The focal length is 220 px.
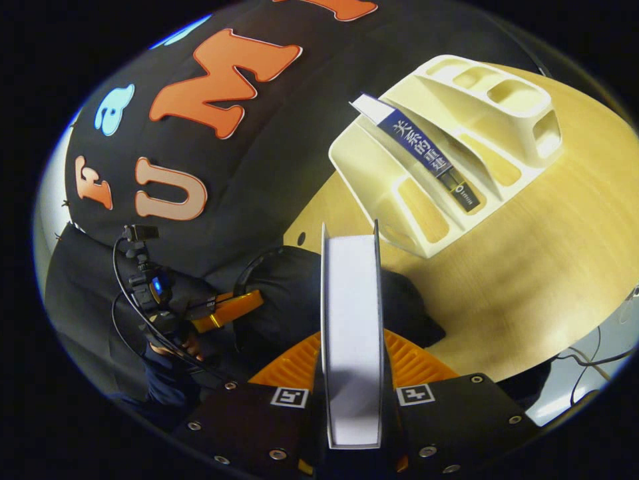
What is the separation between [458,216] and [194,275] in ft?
4.091

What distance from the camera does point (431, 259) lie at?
31.6 cm

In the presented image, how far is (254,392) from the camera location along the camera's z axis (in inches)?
2.44

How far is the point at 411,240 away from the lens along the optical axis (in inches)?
13.19

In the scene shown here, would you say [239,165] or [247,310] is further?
[239,165]

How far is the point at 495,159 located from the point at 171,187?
87.4 centimetres

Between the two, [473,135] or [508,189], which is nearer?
[508,189]

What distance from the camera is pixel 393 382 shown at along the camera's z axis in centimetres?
7.1

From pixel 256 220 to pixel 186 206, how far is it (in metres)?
0.299

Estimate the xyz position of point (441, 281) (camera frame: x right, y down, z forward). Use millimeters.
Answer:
(188, 73, 286)

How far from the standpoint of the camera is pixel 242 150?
559 millimetres

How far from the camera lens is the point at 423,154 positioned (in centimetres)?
19.6

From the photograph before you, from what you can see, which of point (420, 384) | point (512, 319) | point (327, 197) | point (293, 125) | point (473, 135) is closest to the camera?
point (420, 384)

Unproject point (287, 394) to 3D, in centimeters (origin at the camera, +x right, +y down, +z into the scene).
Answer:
(-1.5, 6.8, 6.3)

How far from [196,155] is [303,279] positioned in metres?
0.531

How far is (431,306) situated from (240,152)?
649 millimetres

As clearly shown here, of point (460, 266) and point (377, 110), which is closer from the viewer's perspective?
point (377, 110)

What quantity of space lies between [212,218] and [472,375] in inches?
34.40

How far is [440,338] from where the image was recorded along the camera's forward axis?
0.239m

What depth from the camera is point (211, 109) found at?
1.318ft

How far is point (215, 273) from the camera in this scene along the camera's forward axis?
3.558 ft

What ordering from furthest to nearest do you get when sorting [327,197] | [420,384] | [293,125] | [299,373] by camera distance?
[327,197] > [293,125] > [299,373] > [420,384]

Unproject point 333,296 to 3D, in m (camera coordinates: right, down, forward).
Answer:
(0.008, 0.039, 0.126)
